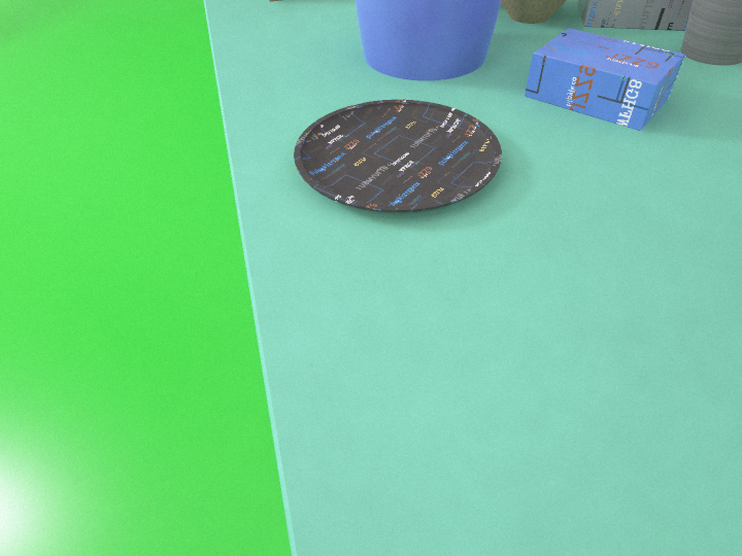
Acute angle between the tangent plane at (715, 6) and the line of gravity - 7 degrees
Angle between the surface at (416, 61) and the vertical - 9 degrees
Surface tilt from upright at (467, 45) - 7 degrees
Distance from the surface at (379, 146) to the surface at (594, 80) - 0.17 metres
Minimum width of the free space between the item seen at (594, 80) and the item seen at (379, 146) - 0.07 metres
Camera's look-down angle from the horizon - 45 degrees
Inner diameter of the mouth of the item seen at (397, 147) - 0.13 metres
